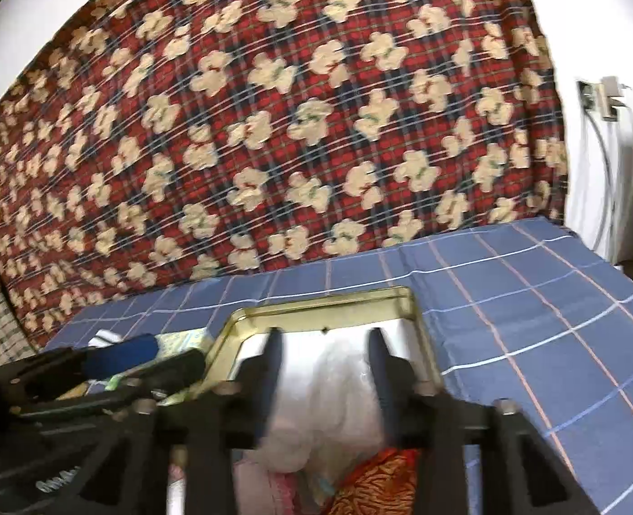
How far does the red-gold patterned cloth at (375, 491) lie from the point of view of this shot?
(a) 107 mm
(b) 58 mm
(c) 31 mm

a

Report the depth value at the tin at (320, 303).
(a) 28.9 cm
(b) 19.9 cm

a

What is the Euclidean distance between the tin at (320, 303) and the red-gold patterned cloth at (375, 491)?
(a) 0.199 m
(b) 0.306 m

a

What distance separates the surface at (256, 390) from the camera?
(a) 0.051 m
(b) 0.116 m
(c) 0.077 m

c

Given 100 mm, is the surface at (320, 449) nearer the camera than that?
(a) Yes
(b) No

b

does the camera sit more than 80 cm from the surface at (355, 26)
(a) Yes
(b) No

b

